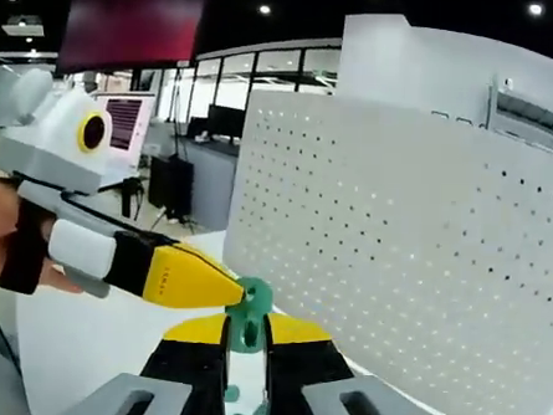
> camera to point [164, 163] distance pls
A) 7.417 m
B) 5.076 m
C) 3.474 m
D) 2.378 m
D)
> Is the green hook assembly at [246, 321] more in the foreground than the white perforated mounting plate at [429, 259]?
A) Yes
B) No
A)
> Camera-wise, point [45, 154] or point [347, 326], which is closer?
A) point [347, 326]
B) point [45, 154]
B)
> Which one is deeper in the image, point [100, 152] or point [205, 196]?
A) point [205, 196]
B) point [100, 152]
A)
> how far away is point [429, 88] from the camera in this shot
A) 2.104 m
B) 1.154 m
A)
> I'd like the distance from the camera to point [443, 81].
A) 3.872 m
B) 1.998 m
B)
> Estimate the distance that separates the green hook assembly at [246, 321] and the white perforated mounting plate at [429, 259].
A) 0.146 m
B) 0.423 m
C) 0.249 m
C)
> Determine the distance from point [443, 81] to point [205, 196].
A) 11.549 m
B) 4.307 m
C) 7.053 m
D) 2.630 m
D)
